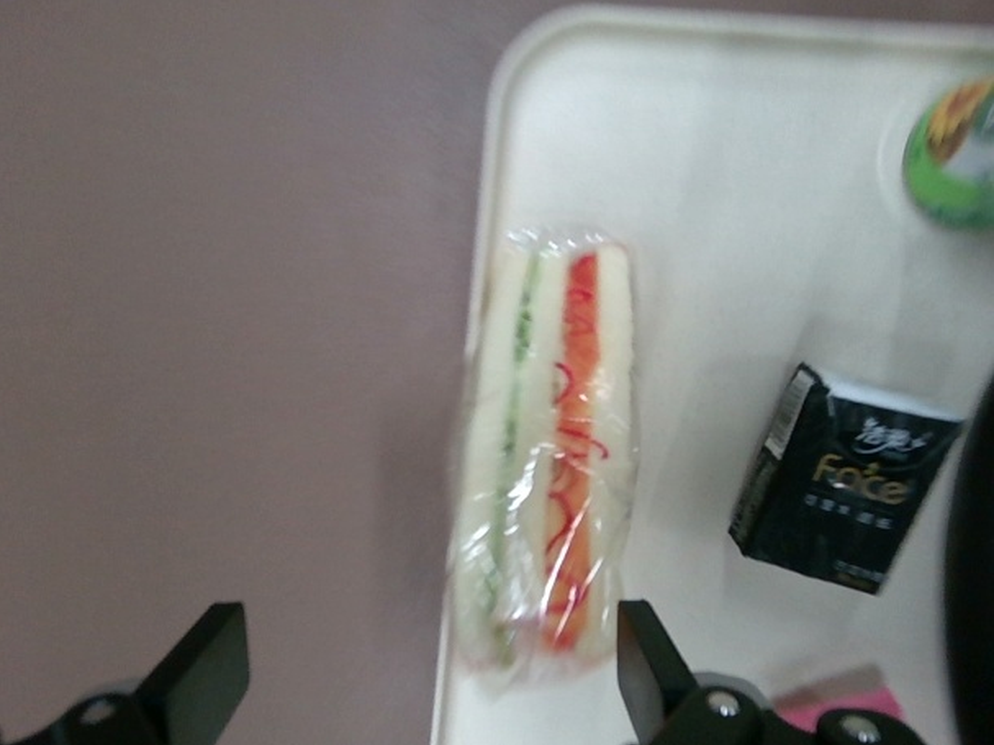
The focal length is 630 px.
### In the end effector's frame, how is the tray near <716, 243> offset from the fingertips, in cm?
right 9.8 cm / up 9.7 cm / forward 9.2 cm

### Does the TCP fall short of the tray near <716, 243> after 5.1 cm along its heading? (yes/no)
yes

